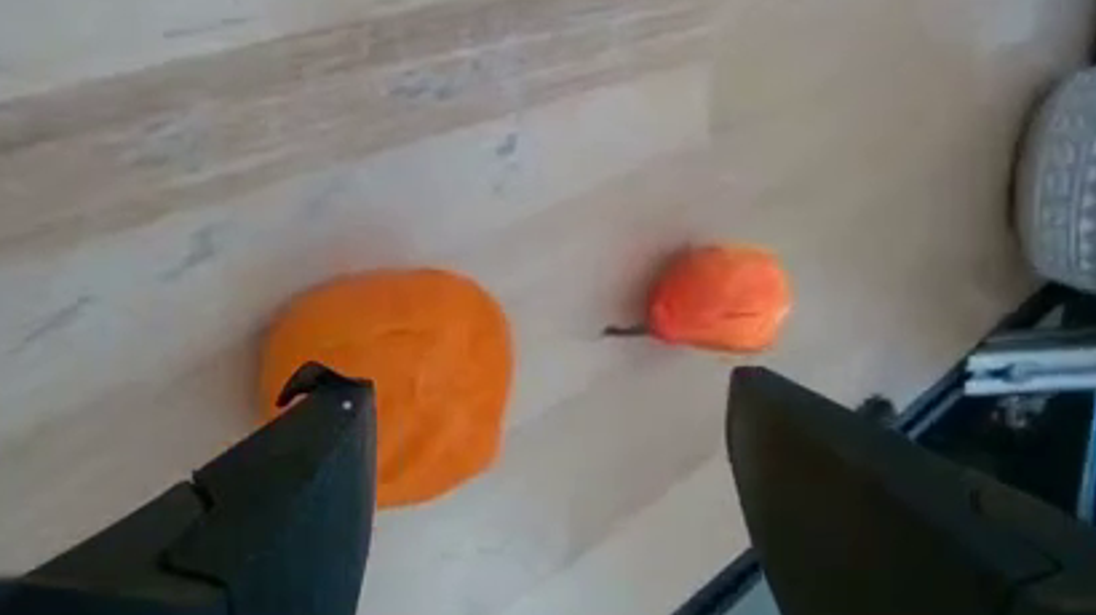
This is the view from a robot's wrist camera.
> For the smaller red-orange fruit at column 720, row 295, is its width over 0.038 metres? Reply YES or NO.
NO
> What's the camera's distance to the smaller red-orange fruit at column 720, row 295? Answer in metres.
Around 0.201 metres.
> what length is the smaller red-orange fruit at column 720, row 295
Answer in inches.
My estimate is 1.4 inches.
